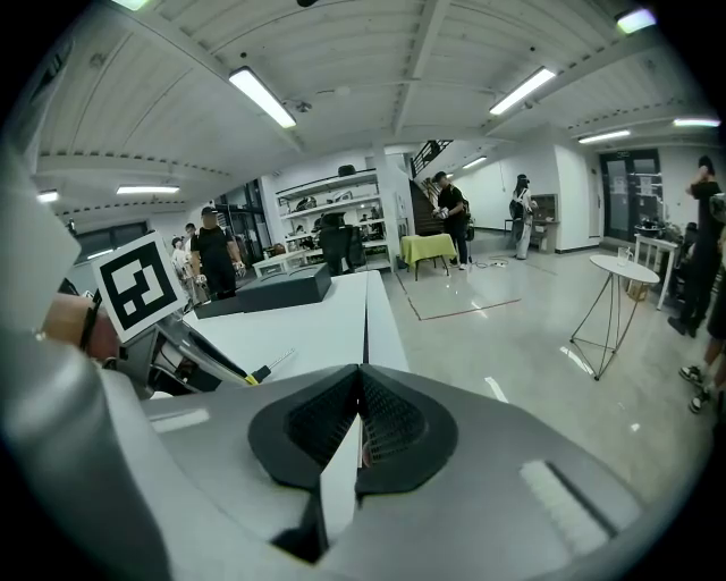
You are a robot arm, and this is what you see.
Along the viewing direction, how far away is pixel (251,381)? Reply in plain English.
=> The depth is 17 cm.
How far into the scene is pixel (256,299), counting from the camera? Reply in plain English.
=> Approximately 40 cm.
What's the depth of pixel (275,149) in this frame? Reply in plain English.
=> 269 cm from the camera.
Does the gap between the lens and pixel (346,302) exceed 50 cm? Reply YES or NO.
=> NO
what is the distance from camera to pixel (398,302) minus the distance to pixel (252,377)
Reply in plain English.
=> Depth difference is 189 cm.
